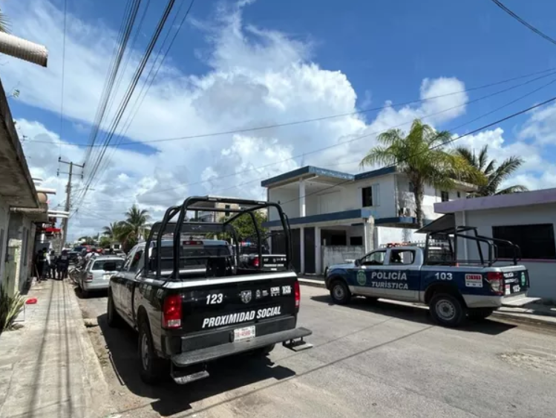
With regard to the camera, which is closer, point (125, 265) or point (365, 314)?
point (125, 265)

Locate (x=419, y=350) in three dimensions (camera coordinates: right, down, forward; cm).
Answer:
(235, 236, 601)

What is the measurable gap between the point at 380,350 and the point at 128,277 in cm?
451

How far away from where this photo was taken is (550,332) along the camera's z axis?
296 inches

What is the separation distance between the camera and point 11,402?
398 cm

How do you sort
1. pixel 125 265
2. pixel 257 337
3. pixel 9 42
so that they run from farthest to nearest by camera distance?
pixel 125 265, pixel 257 337, pixel 9 42

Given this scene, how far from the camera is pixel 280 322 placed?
4.93 meters

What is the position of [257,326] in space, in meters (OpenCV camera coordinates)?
(-0.27, 1.54, 4.68)

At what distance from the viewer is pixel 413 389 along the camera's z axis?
439 cm

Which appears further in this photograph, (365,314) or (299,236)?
(299,236)

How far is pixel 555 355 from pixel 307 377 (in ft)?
13.7

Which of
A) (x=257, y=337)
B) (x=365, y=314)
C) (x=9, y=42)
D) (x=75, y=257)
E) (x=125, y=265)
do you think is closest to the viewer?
(x=9, y=42)

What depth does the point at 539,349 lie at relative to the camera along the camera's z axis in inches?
242

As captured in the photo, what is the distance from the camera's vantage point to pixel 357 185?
2289 centimetres

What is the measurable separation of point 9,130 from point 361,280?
888cm

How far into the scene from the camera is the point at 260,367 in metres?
5.14

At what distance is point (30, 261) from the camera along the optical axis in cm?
1853

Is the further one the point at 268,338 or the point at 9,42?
the point at 268,338

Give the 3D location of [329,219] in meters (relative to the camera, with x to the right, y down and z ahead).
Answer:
(2.80, 0.55, 19.58)

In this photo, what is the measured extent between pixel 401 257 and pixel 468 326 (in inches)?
88.5

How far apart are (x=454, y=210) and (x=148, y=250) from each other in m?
11.4

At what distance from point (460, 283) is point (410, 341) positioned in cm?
199

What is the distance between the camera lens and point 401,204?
2078 centimetres
